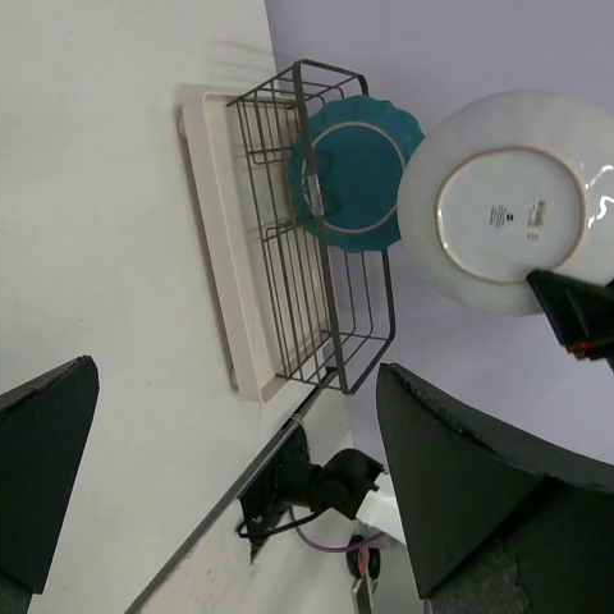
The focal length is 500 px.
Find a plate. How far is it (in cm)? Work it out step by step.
Pixel: (528, 182)
Edges: (481, 100), (553, 271)
Apparent size = sqrt((553 - 481)^2 + (271 - 100)^2) = 186 px
True size ≈ 16.9 cm
Distance from the camera = focal length * true size / apparent size = 500 * 16.9 / 186 = 45.4 cm
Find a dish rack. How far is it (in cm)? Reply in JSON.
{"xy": [306, 306], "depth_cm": 76.8}
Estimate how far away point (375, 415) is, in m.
0.979
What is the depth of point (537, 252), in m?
0.452
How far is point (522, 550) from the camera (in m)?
0.068
